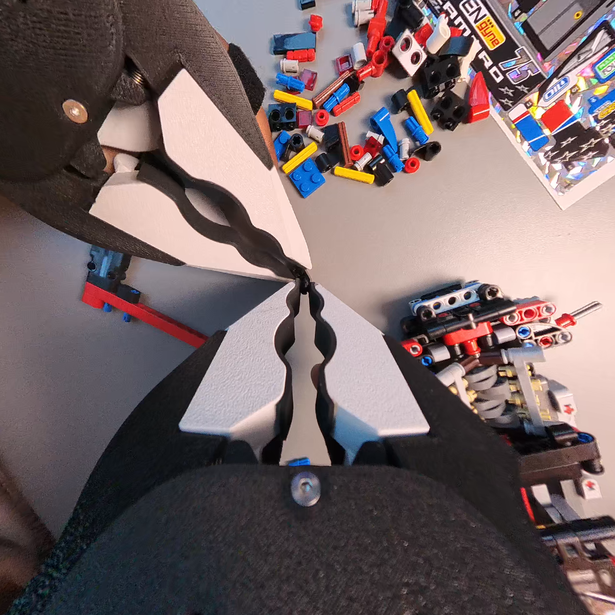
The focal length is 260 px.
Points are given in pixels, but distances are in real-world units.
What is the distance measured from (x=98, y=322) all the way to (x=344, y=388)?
208 mm

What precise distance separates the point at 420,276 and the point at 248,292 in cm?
11.0

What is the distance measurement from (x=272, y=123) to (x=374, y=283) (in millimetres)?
111

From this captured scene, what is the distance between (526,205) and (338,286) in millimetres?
112

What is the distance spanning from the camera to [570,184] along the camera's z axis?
0.14m

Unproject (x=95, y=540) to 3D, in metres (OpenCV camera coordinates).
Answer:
(-0.036, 0.040, 0.044)

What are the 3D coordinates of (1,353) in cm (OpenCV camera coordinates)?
(-25.3, 3.8, 21.3)

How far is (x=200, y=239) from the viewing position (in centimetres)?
12.0

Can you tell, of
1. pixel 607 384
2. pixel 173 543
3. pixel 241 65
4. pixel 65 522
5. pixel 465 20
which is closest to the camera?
pixel 173 543

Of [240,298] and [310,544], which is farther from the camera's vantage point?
[240,298]

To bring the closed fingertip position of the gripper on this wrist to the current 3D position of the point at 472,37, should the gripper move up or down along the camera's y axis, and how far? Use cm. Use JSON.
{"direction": "up", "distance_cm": 11.6}

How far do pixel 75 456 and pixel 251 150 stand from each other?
0.29m

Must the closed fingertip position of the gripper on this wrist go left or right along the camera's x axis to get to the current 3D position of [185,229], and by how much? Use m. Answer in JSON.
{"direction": "left", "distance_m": 0.054}

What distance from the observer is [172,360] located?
7.55 inches

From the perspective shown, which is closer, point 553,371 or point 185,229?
point 185,229

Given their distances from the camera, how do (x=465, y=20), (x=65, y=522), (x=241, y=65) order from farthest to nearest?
(x=65, y=522)
(x=465, y=20)
(x=241, y=65)

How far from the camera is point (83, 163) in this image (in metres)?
0.09

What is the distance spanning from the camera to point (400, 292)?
16.1cm

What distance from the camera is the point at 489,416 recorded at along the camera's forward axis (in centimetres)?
13.2

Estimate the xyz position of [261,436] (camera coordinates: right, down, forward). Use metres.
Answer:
(-0.012, 0.035, 0.070)

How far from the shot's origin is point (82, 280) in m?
0.19

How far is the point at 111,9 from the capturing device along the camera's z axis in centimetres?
6.8

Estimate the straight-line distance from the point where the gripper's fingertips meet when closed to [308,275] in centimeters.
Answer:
1.1

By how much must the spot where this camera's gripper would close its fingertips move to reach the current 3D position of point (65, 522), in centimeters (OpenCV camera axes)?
(-22.3, 21.3, 8.5)

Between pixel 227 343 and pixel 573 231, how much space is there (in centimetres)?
18.9

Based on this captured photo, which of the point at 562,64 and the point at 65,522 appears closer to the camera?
the point at 562,64

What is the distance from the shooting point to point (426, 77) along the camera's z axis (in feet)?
0.43
